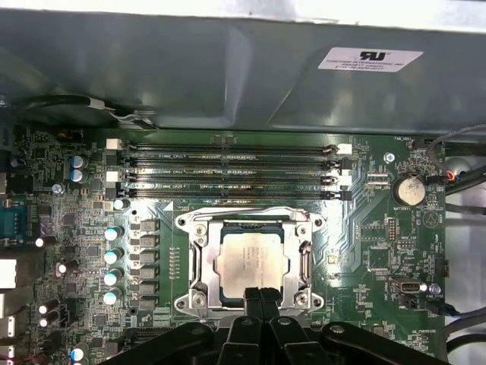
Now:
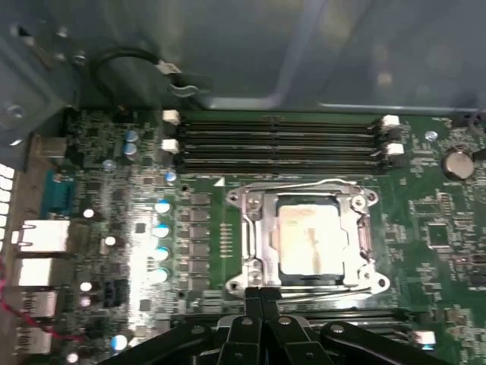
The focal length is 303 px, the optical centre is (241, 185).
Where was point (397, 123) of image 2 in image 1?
[350, 152]
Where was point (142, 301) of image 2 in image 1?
[97, 316]
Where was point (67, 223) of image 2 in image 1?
[14, 261]
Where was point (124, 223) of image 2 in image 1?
[76, 247]
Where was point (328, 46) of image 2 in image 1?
[266, 97]
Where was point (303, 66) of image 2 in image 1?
[245, 106]
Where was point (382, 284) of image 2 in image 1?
[317, 304]
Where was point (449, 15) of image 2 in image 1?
[389, 84]
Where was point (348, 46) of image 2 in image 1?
[287, 97]
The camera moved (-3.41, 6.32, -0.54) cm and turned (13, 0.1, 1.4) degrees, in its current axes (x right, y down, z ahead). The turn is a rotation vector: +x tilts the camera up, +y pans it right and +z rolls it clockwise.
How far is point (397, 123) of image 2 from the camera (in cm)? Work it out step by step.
In image 1: (350, 152)
Lens distortion: small
Without the rotation = (350, 152) rotated by (-13, -0.1, -1.4) degrees = (349, 218)
Parallax in y = 218 - 123 = 95 px
Pixels from centre = 218 - 185 = 33 px
Depth = (focal length · move down - pixels from centre · move ahead) / parallax = (303 · 6.32 - 33 · (-0.54)) / 95 = (1914.96 - (-17.82)) / 95 = 1932.78 / 95 = 20.3 cm
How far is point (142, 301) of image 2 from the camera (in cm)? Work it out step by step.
In image 1: (97, 316)
Lens distortion: small
Without the rotation = (97, 316) rotated by (-13, -0.1, -1.4) degrees = (80, 413)
Parallax in y = 413 - 301 = 112 px
Pixels from centre = 413 - 185 = 228 px
Depth = (focal length · move down - pixels from centre · move ahead) / parallax = (303 · 6.32 - 228 · (-0.54)) / 112 = (1914.96 - (-123.12)) / 112 = 2038.08 / 112 = 18.2 cm
